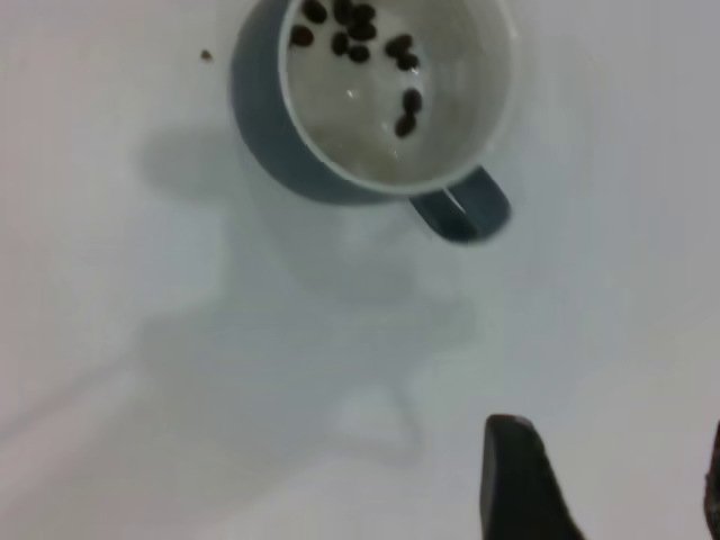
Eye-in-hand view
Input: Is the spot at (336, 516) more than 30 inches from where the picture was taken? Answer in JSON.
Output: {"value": false}
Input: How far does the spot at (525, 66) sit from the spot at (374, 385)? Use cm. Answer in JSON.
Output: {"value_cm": 17.0}
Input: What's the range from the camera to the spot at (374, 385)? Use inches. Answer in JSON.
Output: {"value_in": 13.3}
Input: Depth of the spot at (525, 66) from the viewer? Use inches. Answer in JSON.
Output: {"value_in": 12.9}
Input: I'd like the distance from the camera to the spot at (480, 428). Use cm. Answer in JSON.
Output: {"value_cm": 36.0}
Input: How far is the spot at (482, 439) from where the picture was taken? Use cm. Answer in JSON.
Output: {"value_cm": 36.1}
